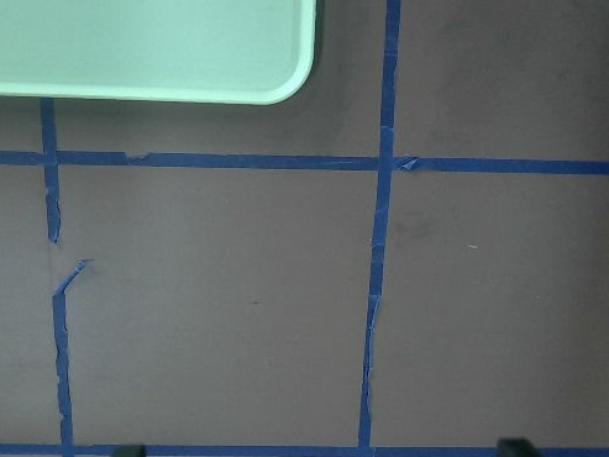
What's the distance from my viewpoint to the point at (43,213)? I need it in meters. Number only. Answer: 0.414
What's the range from the camera to the point at (508,12)? I need it in meters. Number only. Answer: 0.411
Range to the point at (587,182)? I need it in meters. Number only. Answer: 0.441
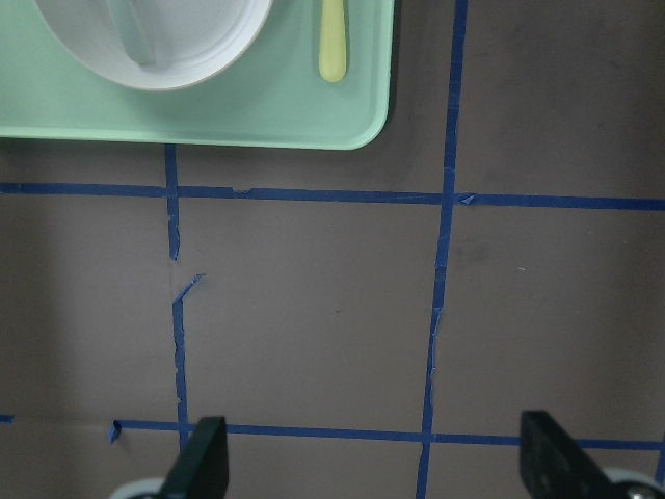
What's the distance from my viewpoint to the point at (541,63)? I need it in meters. Number only. Answer: 0.392
What's the range from the camera to the point at (410,138)? I need it in meters. Number only. Answer: 0.410
Range to the point at (342,415)? I need it in meters. Number only. Answer: 0.478
